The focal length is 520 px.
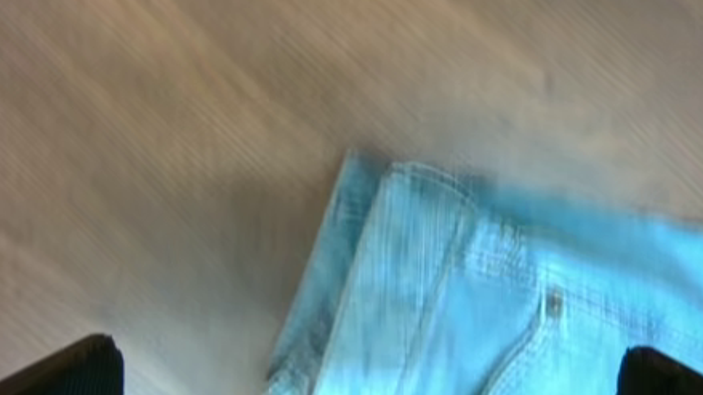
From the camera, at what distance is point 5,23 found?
1.019ft

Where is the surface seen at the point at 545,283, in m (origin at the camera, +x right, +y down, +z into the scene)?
(0.115, 0.051, 0.306)

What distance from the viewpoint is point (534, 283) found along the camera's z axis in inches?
12.04

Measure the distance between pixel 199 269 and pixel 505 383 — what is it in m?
0.193

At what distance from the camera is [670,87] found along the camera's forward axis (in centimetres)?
30.3

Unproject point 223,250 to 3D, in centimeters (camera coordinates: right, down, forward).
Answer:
(-7.5, 3.1, 31.0)

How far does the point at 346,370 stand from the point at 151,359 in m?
0.115

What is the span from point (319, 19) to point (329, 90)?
0.139 feet

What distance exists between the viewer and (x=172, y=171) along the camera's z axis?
310 mm

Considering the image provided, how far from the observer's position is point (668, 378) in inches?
3.10

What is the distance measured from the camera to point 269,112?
12.13 inches

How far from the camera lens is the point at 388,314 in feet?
0.997

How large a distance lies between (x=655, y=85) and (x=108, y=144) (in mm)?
329

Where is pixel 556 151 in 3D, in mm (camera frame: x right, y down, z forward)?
(122, -28, 305)

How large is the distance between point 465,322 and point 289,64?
0.605 ft

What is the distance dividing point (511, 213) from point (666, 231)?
3.74 inches

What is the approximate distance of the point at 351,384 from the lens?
30.4 centimetres

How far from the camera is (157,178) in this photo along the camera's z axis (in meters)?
0.310
